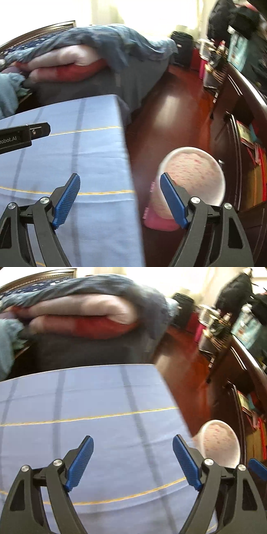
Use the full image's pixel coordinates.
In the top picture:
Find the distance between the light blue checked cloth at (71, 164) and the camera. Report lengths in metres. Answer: 0.232 m
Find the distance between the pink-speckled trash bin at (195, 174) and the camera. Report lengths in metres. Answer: 0.426 m
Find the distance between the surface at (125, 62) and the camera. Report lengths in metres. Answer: 0.433 m
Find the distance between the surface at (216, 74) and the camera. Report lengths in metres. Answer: 1.189 m
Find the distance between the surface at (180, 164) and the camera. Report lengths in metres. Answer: 0.428 m
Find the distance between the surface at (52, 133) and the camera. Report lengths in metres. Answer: 0.285 m
